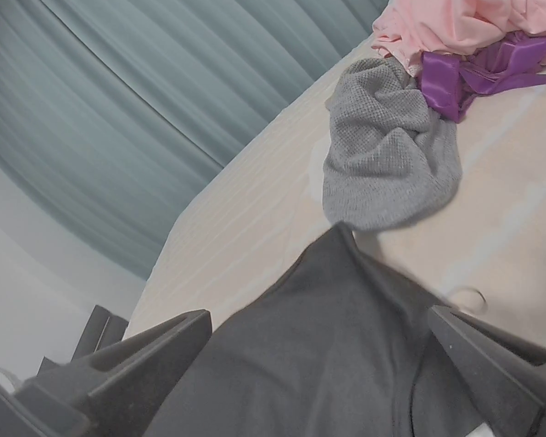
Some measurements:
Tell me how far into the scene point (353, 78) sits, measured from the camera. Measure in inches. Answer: About 7.2 inches.
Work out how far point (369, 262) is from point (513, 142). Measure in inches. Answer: About 6.6 inches.
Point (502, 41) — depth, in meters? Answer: About 0.133 meters.
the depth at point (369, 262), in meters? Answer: About 0.157 meters.
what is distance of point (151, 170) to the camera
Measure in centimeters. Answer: About 160.2 centimeters.
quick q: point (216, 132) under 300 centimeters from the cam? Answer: Yes.
